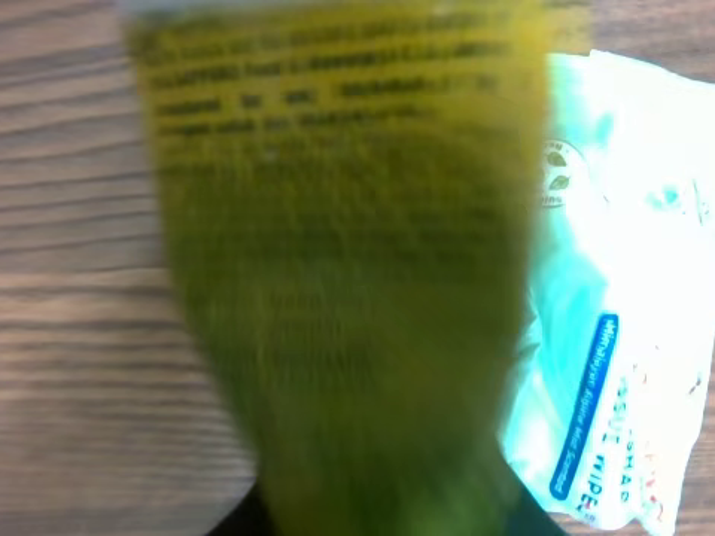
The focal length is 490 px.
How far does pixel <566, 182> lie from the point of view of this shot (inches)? 4.9 inches
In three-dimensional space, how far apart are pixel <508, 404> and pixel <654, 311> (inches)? 2.0 inches
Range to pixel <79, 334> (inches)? 5.4 inches
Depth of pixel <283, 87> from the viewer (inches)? 4.8 inches
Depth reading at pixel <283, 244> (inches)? 5.2 inches
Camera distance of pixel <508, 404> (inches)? 5.5 inches
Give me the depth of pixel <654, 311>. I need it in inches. 5.4 inches
